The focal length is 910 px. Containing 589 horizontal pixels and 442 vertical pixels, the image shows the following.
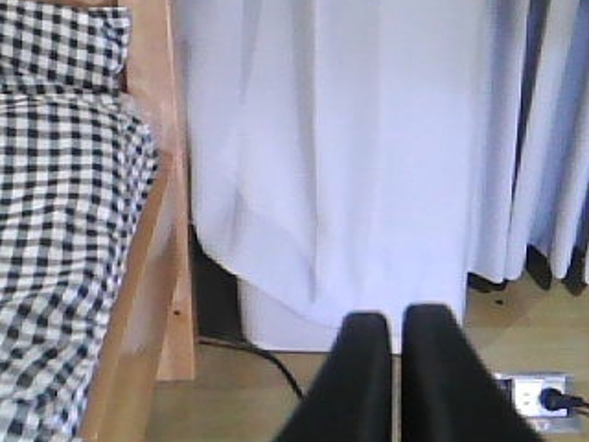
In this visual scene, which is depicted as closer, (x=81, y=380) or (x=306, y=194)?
(x=81, y=380)

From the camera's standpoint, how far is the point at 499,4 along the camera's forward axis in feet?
4.155

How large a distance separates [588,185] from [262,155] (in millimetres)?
563

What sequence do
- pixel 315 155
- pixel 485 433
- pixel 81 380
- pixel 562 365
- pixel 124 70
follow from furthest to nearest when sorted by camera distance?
pixel 562 365 > pixel 315 155 > pixel 124 70 > pixel 81 380 > pixel 485 433

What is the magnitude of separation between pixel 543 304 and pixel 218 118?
691 millimetres

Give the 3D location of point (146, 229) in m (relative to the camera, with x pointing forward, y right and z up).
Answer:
(1.044, -0.163, -0.008)

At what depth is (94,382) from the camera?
0.843 m

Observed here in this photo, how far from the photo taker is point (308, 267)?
1.308m

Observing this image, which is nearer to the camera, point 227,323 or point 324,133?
point 324,133

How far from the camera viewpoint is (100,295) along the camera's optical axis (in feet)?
2.714

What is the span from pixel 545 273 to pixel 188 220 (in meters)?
0.703

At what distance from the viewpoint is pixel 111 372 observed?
865mm

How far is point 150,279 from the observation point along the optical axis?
104.3 cm

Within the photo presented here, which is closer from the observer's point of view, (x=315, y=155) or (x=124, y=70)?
(x=124, y=70)

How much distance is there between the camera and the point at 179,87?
45.80 inches

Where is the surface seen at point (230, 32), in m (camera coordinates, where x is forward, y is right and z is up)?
(1.206, -0.084, 0.250)

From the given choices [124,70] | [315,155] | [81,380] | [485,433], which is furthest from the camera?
[315,155]

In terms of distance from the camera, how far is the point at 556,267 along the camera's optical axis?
5.074 ft

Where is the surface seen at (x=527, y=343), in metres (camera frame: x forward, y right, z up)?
(1.498, 0.384, -0.203)

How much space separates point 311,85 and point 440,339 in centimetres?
108.3

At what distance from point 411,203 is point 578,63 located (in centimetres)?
35.5

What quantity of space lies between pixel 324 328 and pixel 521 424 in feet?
4.424

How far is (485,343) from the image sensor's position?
150.1 centimetres
